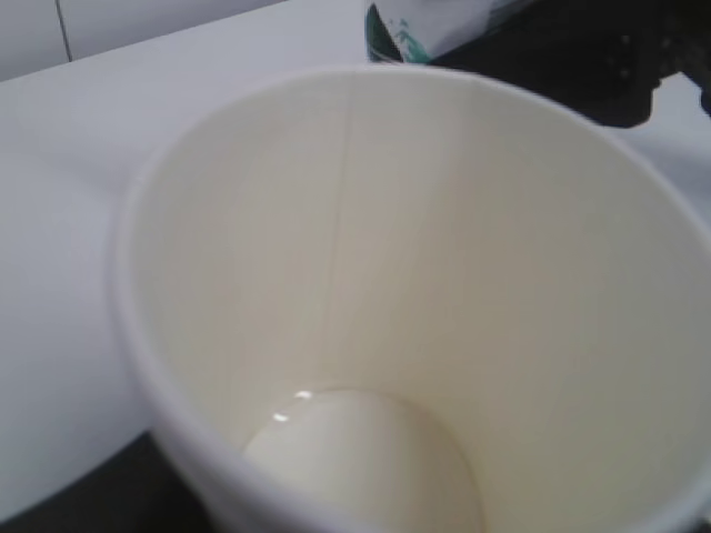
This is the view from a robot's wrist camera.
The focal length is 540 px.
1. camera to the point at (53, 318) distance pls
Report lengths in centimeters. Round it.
~19 cm
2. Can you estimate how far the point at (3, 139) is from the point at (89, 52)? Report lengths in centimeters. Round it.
~14 cm
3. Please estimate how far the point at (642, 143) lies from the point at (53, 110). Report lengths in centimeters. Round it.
~37 cm
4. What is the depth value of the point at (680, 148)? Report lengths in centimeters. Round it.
~37 cm
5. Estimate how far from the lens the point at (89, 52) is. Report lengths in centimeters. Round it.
~40 cm
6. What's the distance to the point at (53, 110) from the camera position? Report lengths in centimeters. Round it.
~32 cm
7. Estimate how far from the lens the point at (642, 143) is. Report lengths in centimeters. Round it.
~37 cm
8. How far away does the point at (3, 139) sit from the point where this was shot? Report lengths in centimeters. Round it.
~29 cm
